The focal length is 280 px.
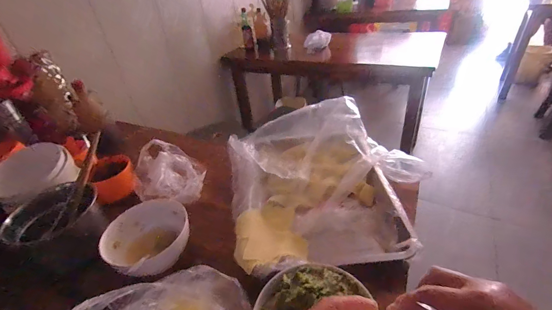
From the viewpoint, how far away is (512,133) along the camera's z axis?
1403mm

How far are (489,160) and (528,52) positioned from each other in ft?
3.18

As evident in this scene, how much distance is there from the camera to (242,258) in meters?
0.42

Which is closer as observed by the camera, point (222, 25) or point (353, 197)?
point (353, 197)

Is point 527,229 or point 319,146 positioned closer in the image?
point 319,146

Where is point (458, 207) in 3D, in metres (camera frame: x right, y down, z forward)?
(0.751, 0.218, 1.141)

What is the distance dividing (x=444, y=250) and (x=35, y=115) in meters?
1.29

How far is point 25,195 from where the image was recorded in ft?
1.70

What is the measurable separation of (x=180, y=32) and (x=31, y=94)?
0.63 metres

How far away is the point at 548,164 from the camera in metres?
1.20

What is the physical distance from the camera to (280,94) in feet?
5.57

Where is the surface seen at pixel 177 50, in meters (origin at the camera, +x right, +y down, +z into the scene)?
(-0.411, -0.438, 1.159)

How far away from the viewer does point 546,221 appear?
3.548 feet

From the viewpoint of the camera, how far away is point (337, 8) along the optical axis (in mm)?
1858

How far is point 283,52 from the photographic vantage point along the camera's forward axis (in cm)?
138.4

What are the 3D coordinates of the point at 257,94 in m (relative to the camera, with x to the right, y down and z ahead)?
(-0.103, -0.337, 1.547)

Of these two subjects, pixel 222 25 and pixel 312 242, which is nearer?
pixel 312 242

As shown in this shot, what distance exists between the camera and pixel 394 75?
5.998 ft

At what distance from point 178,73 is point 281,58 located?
20.13 inches

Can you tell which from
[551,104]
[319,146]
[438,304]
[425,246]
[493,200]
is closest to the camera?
[438,304]

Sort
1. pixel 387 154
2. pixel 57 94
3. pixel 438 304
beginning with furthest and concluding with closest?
pixel 57 94 → pixel 387 154 → pixel 438 304

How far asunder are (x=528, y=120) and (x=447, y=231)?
944 millimetres

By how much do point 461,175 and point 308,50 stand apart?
0.89 metres
